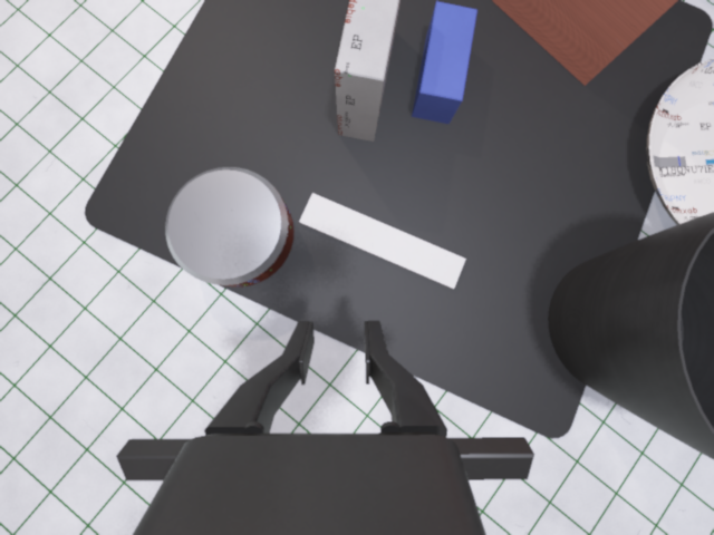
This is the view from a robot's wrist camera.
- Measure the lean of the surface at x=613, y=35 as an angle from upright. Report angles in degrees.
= 0
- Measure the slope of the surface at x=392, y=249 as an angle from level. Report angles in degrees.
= 0
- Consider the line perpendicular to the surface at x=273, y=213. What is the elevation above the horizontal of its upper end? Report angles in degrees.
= 88
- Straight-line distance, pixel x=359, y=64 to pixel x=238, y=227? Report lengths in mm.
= 130
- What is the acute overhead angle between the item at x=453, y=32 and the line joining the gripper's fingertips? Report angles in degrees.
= 79
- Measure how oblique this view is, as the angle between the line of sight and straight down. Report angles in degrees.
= 6
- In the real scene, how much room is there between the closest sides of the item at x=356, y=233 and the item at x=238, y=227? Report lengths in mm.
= 5
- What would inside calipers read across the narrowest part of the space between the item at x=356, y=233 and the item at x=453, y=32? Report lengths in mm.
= 96
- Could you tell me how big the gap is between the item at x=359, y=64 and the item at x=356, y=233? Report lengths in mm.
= 56
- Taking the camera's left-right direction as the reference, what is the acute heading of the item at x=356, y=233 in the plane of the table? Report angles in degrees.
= 23
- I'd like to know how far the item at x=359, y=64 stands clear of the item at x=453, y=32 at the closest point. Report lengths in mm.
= 27
